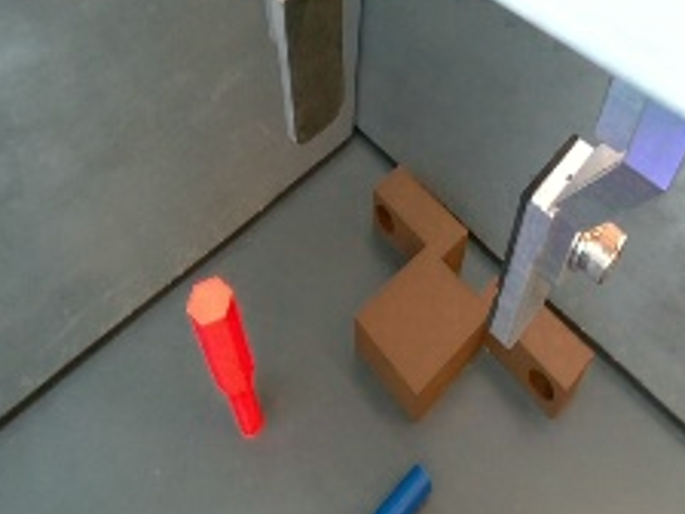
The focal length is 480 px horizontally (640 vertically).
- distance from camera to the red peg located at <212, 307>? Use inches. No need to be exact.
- 9 inches
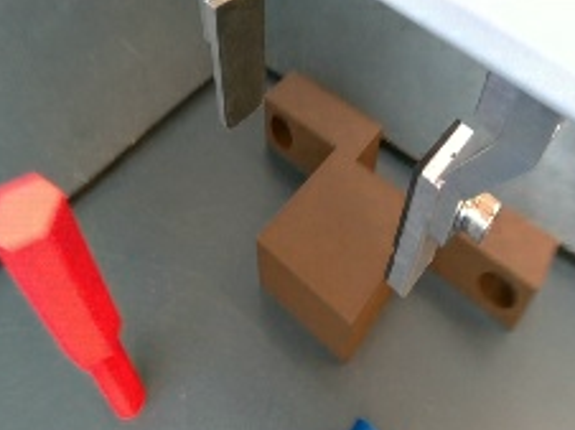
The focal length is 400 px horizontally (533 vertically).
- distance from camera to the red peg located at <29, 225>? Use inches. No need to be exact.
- 4 inches
